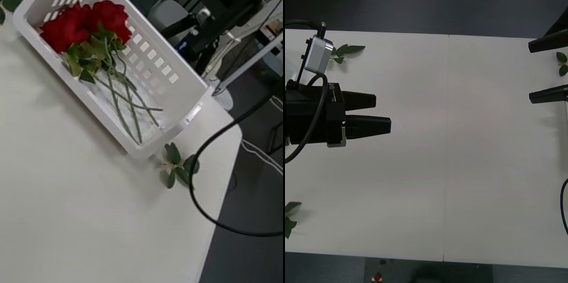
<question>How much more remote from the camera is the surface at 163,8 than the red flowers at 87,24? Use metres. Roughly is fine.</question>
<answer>1.36</answer>
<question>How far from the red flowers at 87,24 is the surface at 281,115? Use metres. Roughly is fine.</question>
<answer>3.53</answer>
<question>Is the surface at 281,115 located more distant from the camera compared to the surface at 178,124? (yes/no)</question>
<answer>yes</answer>
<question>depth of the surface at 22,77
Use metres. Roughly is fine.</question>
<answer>0.63</answer>
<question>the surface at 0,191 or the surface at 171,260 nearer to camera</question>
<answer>surface at 0,191</answer>
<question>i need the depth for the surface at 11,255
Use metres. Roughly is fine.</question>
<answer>0.44</answer>
